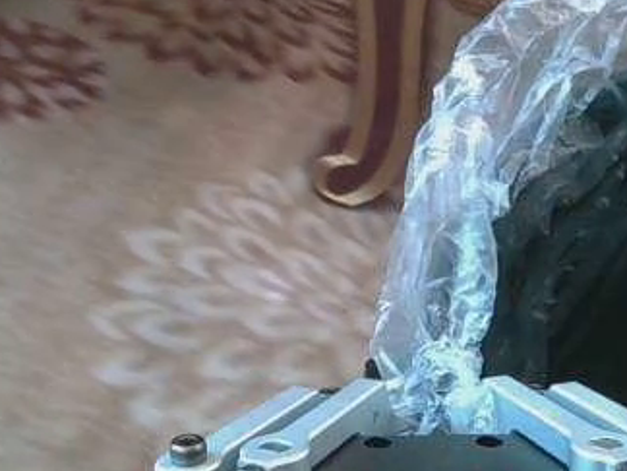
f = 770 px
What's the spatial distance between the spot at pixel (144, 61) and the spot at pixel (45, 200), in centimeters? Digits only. 28.1
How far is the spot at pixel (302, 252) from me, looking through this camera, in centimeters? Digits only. 73.8
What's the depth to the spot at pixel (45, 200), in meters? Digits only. 0.727
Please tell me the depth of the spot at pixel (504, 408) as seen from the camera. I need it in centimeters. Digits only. 16.5
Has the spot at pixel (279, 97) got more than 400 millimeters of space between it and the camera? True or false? true
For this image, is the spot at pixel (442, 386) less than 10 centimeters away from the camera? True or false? false
